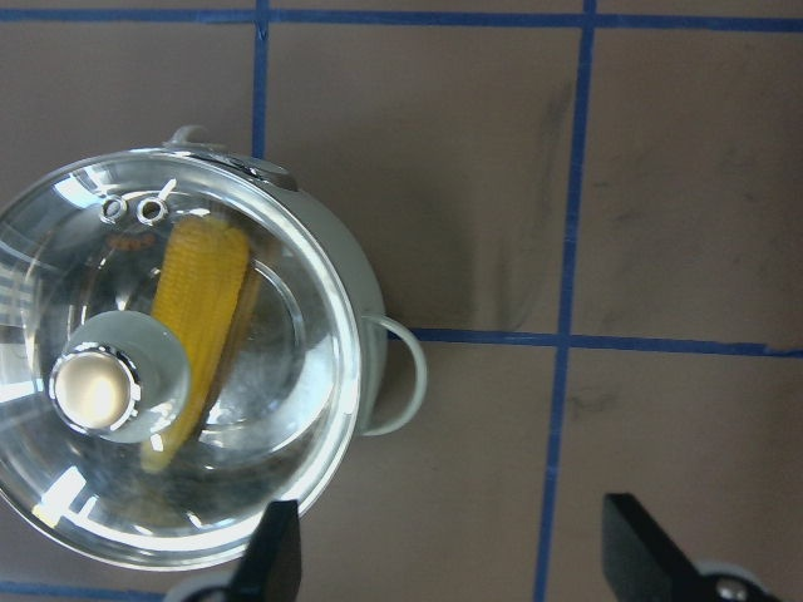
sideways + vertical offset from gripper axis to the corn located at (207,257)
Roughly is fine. Left 135 millimetres and up 67 millimetres
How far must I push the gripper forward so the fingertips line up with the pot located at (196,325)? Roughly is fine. 210 millimetres
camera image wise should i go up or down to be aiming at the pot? Up
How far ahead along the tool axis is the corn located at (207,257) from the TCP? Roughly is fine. 208 millimetres
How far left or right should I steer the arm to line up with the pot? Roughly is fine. Left 144 millimetres
